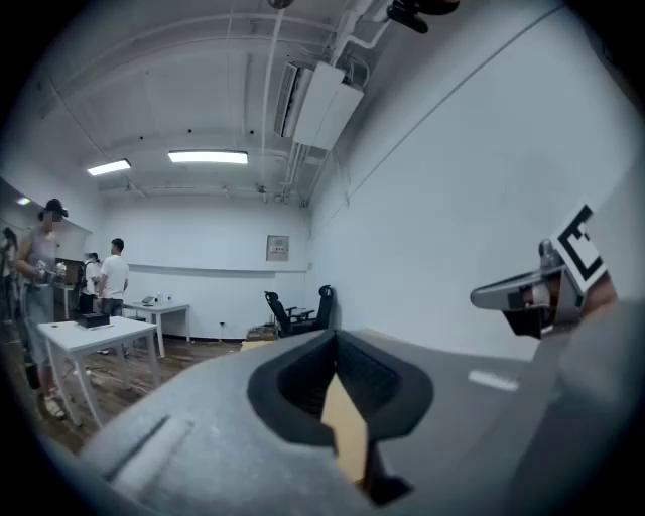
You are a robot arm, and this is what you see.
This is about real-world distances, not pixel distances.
The estimated distance from the spot at [270, 316] to the spot at [303, 314] is 3.3 feet.
The estimated depth of the spot at [303, 314] from the camera is 7.2 feet.
The Euclidean distance from the spot at [455, 296] to the spot at [253, 278] measures 9.9 feet.
The range from the camera to the spot at [455, 296] is 2.0 feet.
The camera is separated from the spot at [238, 314] by 8.4 feet.
The camera sees the spot at [270, 316] at a depth of 9.1 feet.
From where the picture was taken, the spot at [392, 192] is about 3.4 feet away.
In the comparison between the spot at [253, 278] and the spot at [447, 310], the closer to the camera is the spot at [447, 310].
